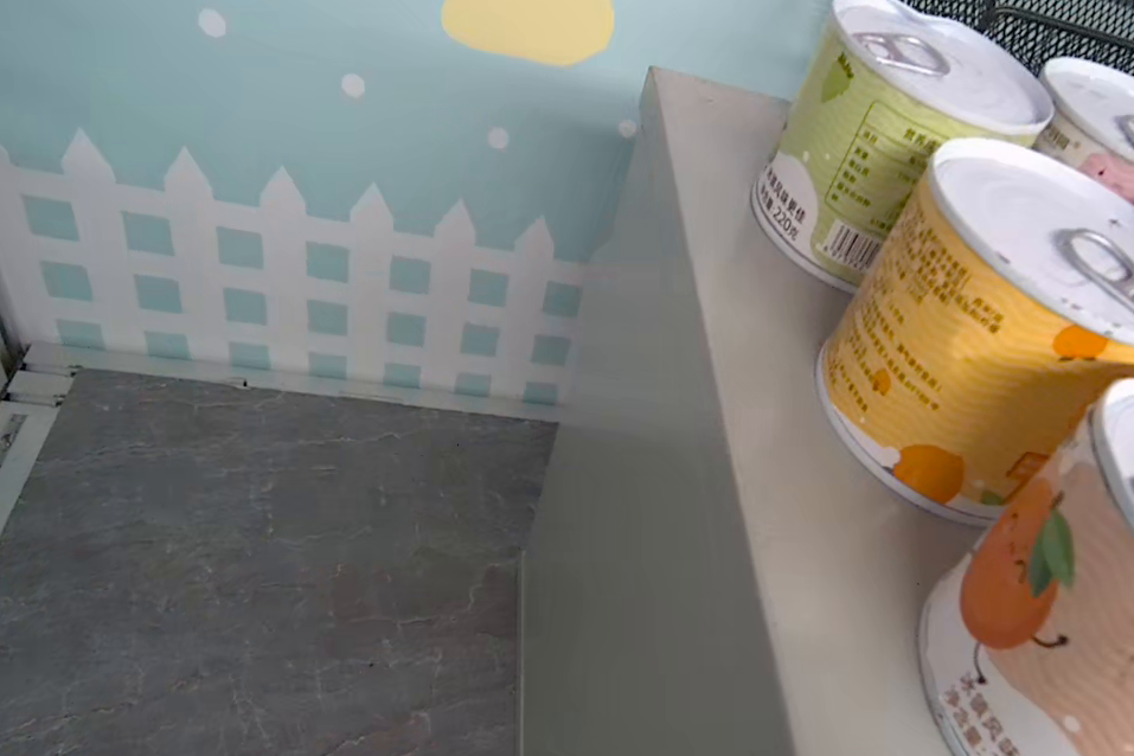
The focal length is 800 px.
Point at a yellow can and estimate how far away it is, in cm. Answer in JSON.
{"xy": [1027, 294], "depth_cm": 16.9}
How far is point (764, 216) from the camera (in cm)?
27.5
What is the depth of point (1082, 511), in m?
0.137
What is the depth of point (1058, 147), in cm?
25.7
